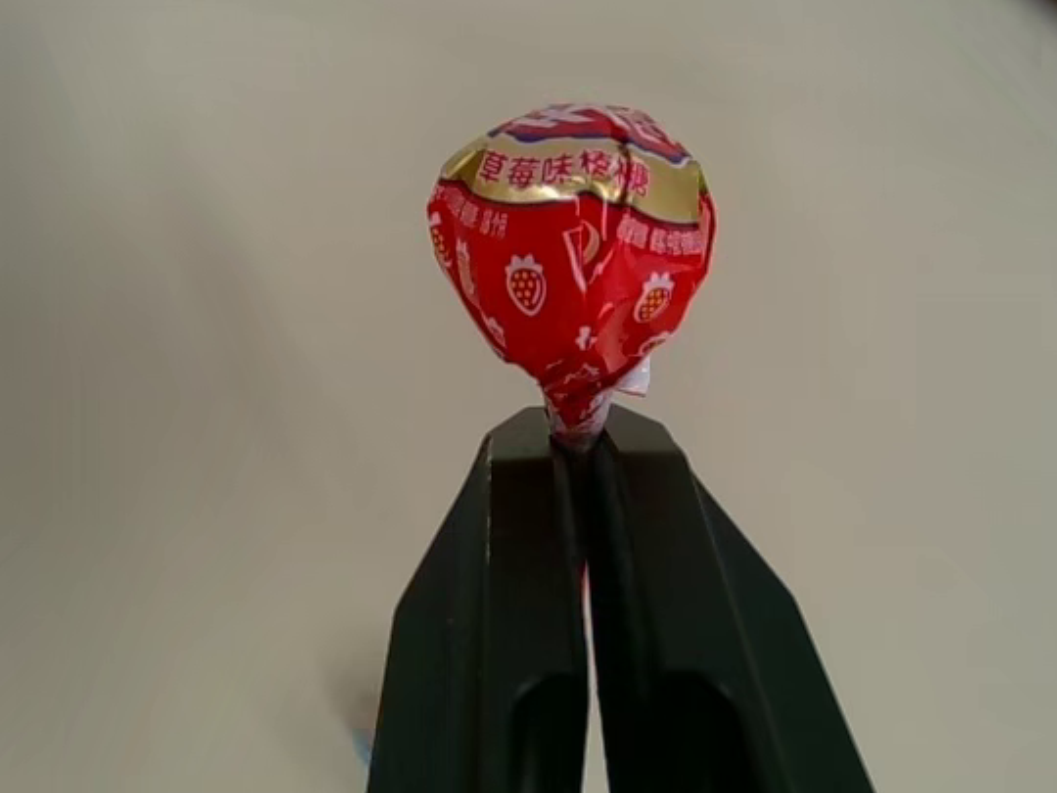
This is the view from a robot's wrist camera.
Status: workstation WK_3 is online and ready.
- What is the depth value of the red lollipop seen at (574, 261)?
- ~7.5 cm
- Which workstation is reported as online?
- The workstation reported as online is WK_3.
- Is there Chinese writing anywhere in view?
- Yes, there is Chinese writing in view.
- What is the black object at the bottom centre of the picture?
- It is a gripper with two jaws.
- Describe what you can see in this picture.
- A dark gripper is holding a lollipop in a shiny red wrapper with a gold band and strawberry pictures. Behind it is a plain, pale beige surface. A small bit of something blue shows near the bottom, beside the gripper.
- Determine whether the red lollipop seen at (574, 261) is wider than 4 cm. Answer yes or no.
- no
